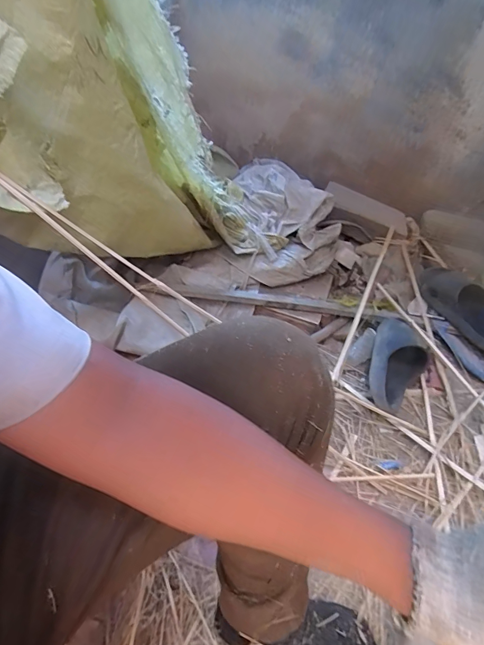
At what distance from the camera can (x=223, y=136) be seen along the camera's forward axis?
1250 millimetres

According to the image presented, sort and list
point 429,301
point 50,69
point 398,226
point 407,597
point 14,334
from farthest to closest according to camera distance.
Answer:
1. point 398,226
2. point 429,301
3. point 50,69
4. point 407,597
5. point 14,334

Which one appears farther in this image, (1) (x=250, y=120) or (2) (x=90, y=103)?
(1) (x=250, y=120)

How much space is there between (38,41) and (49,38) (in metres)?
0.014

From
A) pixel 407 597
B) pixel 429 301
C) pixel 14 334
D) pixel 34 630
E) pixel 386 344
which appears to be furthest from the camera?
pixel 429 301

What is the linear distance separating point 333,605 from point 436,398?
49.4 cm

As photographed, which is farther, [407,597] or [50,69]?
[50,69]

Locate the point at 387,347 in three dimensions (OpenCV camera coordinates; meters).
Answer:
(0.310, 0.055, 0.810)

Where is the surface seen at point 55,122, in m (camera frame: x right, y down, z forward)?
(-0.265, -0.285, 0.552)

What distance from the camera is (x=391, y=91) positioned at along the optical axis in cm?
101.0

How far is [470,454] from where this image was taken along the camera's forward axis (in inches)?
29.46

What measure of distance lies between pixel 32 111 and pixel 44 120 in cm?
1.7

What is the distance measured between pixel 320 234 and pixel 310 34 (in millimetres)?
492

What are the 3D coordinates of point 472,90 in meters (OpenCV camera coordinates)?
(0.579, -0.583, 0.955)

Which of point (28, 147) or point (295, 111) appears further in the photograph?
point (295, 111)

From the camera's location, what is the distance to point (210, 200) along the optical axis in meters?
0.832

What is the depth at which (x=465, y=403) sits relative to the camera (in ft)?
2.719

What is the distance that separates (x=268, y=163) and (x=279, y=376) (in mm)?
1086

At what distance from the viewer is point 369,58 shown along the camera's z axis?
964mm

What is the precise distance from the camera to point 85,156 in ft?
1.947

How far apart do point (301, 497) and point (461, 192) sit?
1.171 meters

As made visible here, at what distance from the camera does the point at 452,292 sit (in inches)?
36.67

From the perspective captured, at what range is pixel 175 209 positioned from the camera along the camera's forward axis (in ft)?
2.421
